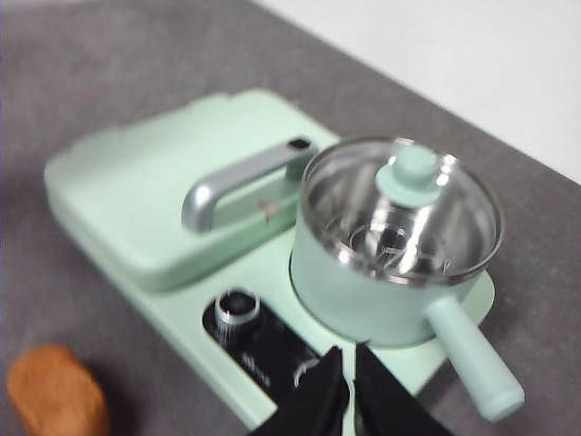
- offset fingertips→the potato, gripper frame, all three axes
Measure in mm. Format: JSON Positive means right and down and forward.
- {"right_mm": -190, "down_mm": 139, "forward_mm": 152}
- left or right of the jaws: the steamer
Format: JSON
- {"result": "right"}
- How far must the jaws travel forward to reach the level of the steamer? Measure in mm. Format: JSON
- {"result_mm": 194}
